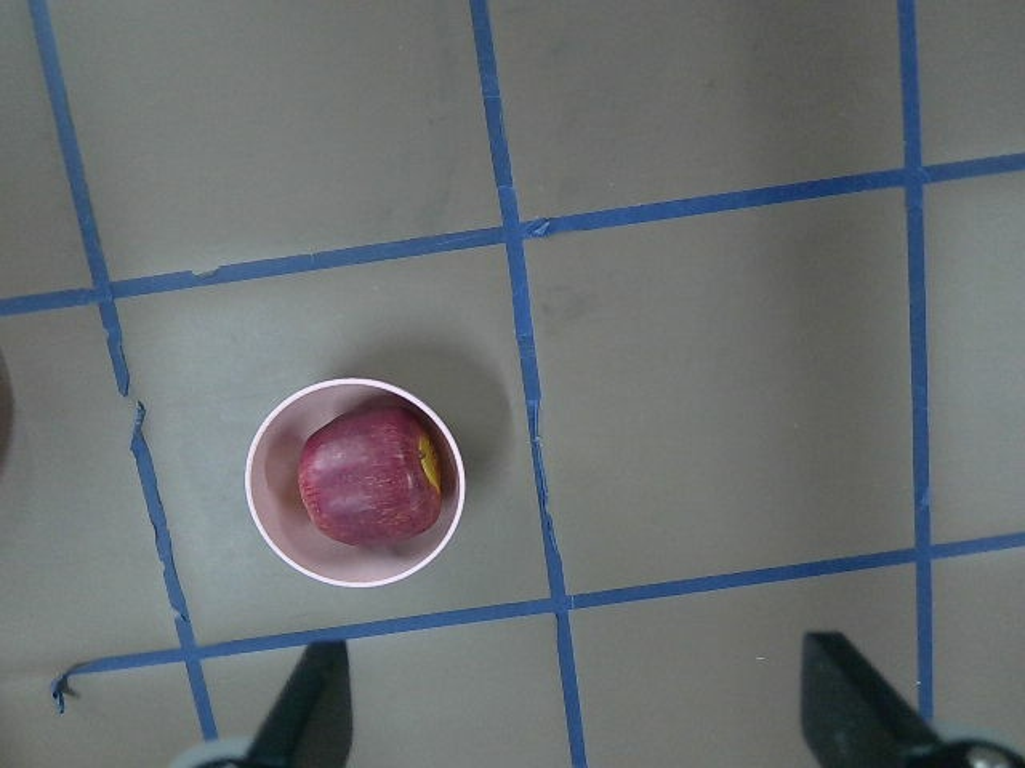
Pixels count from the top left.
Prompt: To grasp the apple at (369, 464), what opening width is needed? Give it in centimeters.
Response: Around 7.6 centimeters.

